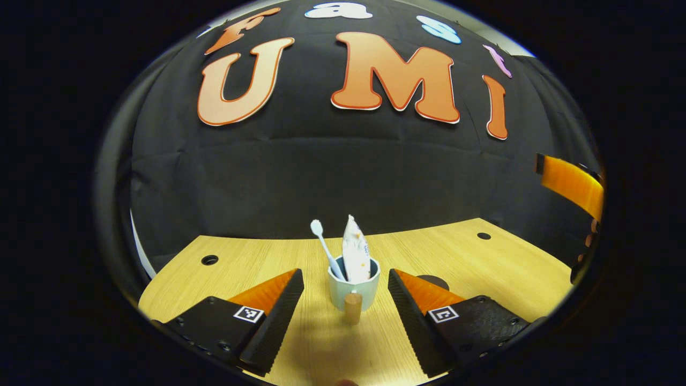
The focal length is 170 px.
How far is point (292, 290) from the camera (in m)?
0.109
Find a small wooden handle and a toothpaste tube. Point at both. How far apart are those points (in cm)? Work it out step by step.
Small wooden handle: pixel (352, 307), depth ~ 17.4 cm
Toothpaste tube: pixel (355, 253), depth ~ 22.2 cm
Offset in the image plane ~ 7.2 cm
Depth offset = 22.2 - 17.4 = 4.8 cm
Straight-line distance = sqrt(offset in the image plane**2 + depth offset**2) = sqrt(7.2**2 + 4.8**2) = 8.7 cm
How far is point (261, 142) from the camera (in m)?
0.382
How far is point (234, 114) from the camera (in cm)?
33.8
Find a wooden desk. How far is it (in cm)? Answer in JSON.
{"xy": [258, 257], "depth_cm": 40.7}
